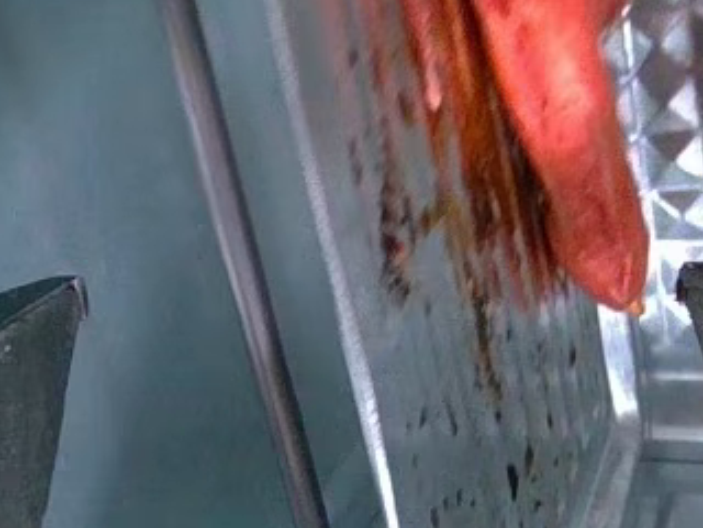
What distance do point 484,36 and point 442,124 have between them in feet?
0.068

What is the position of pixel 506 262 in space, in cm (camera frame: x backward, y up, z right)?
(-15.3, 0.0, 2.7)

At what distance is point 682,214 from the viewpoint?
0.232m

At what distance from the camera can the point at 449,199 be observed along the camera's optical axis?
13.2 centimetres

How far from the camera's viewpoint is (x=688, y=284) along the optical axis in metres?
0.106

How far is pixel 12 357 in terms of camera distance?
0.079 m

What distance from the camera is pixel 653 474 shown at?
0.235 meters

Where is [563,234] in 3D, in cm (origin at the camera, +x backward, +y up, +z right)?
(-16.4, 0.6, 4.0)

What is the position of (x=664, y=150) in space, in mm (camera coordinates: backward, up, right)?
(-228, 30, 82)

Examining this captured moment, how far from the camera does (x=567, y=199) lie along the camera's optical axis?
0.514 feet

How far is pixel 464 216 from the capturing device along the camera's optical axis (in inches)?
5.40

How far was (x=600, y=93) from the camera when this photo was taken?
14.8cm

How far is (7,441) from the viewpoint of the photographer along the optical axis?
0.258ft
